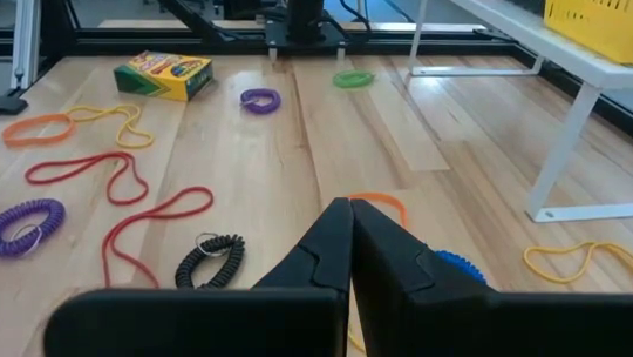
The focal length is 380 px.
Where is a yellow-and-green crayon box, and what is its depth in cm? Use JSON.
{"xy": [164, 75], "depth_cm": 45.8}
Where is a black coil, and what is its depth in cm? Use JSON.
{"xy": [217, 244], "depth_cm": 27.0}
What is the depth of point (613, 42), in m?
0.252
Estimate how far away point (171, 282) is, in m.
0.253
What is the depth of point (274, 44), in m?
0.577
